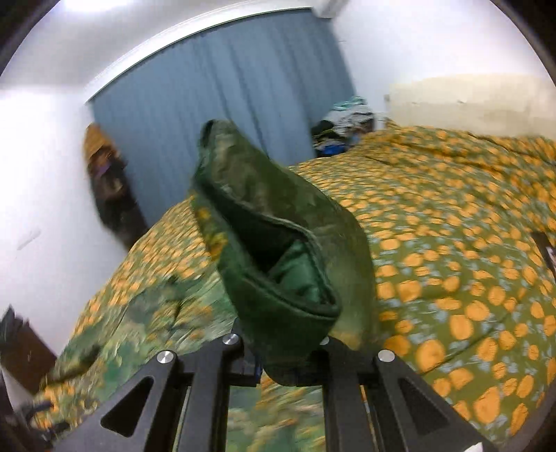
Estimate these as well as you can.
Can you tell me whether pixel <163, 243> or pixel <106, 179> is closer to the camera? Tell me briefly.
Pixel <163, 243> is closest.
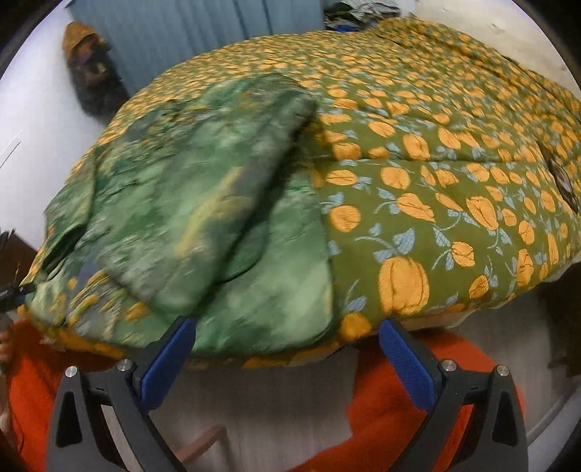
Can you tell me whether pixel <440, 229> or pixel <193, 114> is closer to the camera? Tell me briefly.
Pixel <440, 229> is closest.
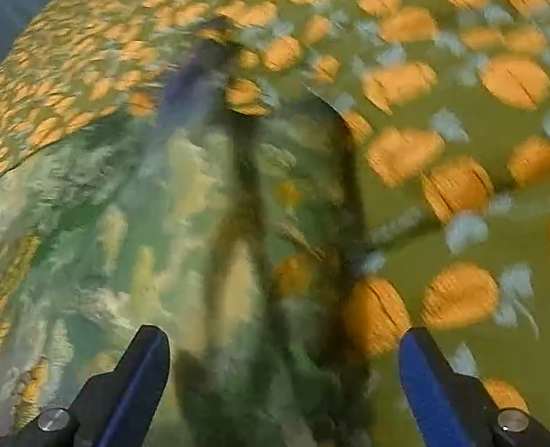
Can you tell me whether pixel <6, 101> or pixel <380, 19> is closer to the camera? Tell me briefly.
Pixel <380, 19> is closest.
